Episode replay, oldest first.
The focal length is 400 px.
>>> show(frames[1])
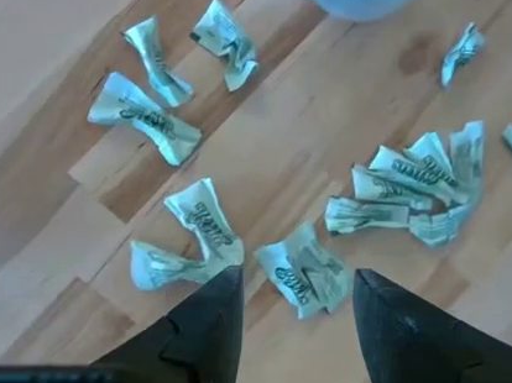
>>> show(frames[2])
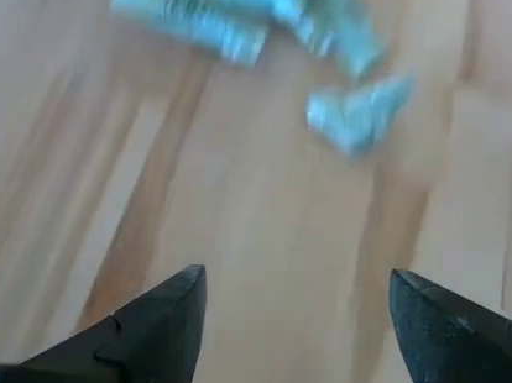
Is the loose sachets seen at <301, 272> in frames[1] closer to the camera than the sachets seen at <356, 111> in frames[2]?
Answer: no
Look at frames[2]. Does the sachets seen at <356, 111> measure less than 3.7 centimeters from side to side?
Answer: yes
